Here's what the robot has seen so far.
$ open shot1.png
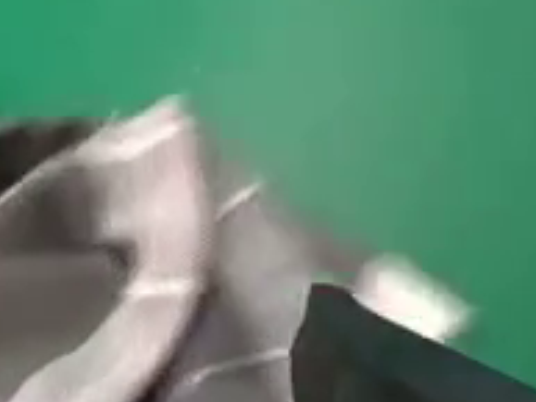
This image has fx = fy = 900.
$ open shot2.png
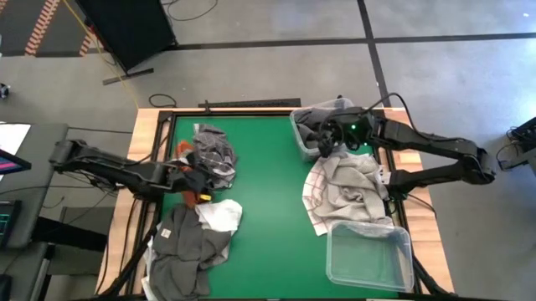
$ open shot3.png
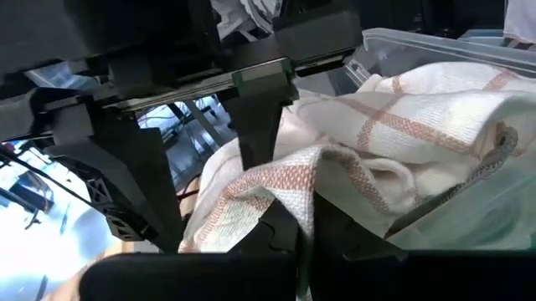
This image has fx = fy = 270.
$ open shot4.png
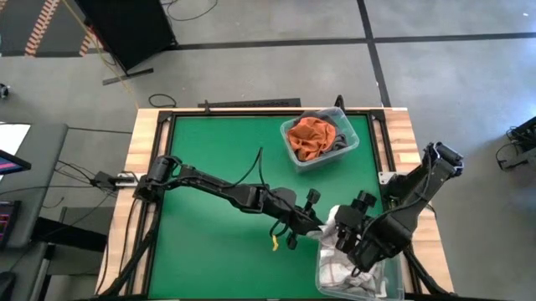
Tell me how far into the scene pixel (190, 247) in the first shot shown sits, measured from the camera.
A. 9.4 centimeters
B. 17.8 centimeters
B

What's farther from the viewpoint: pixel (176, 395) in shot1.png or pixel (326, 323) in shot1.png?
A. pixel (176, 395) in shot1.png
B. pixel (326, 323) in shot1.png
A

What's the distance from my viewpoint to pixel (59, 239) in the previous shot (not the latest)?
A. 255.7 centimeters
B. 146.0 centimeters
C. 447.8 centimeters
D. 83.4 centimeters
A

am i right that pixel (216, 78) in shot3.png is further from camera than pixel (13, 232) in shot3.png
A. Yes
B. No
B

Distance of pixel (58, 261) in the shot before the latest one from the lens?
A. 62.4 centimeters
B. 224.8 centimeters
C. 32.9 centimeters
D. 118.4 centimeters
B

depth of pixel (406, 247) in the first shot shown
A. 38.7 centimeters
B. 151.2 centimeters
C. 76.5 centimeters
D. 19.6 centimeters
D

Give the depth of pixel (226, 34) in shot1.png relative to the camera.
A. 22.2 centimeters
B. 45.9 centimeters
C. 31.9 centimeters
A

